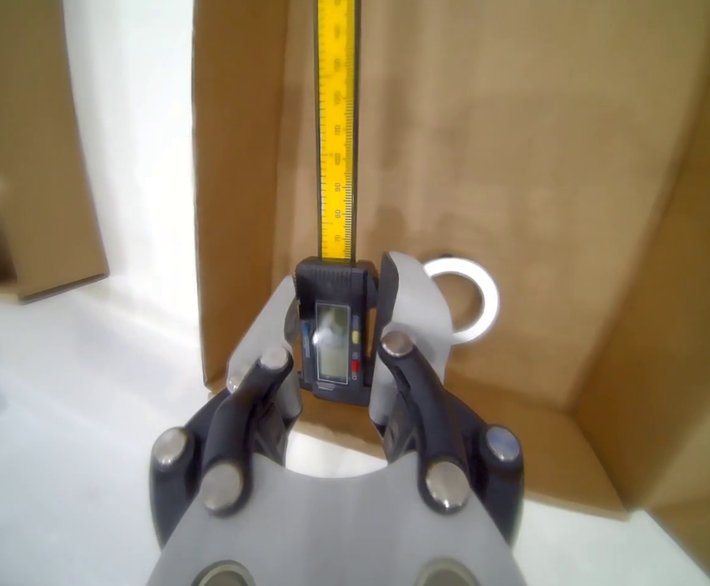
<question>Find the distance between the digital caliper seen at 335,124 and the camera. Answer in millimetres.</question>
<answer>~103 millimetres.</answer>
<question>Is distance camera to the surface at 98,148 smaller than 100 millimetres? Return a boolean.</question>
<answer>False</answer>
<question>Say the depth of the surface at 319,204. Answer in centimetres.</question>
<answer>~11 centimetres.</answer>
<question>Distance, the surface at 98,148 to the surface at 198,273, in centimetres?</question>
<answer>~16 centimetres.</answer>
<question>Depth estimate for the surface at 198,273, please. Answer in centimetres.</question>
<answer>~13 centimetres.</answer>
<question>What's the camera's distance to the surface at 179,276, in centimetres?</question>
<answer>~22 centimetres.</answer>
